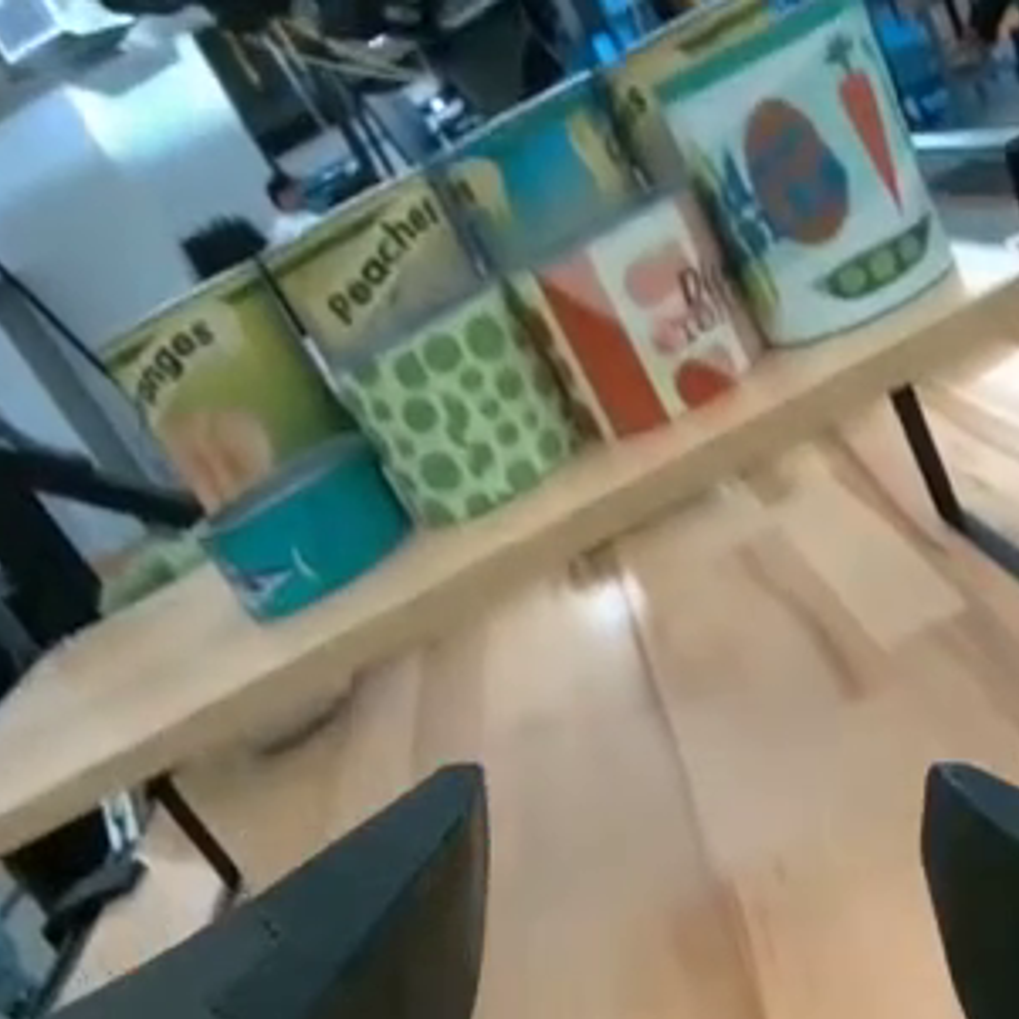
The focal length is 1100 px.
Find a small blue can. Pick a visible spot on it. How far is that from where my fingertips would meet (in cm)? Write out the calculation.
Where the fingertips would meet: pixel (725, 805), depth: about 10.9 cm
Small blue can: pixel (313, 526), depth: about 33.9 cm
Ahead = object depth - fingertip depth = 33.9 - 10.9 = 23.0 cm
Right of the fingertips: about -10.5 cm
Down from the fingertips: about -4.7 cm
Straight-line distance = sqrt(ahead^2 + right^2 + down^2) = sqrt(23.0^2 + (-10.5)^2 + (-4.7)^2) = 25.7 cm
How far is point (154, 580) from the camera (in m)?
0.646
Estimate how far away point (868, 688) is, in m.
0.431
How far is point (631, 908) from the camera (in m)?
0.382
